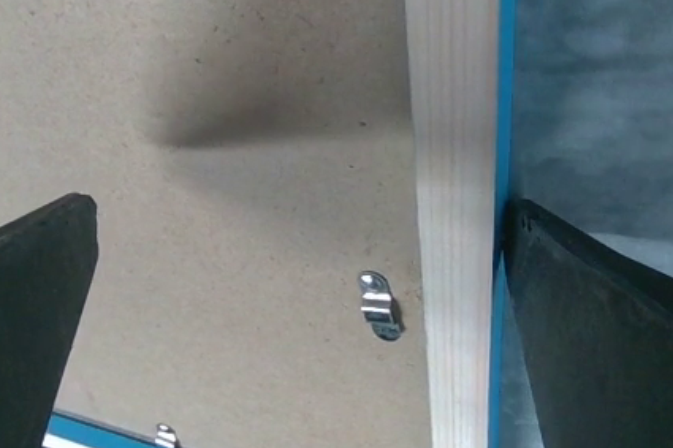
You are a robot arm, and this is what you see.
Input: What's the depth of the small metal clip located at (376, 296) in this frame?
Output: about 18.2 centimeters
Input: left/right distance from the fingertips to the small metal clip located at (376, 296)
Output: right 2.0 centimeters
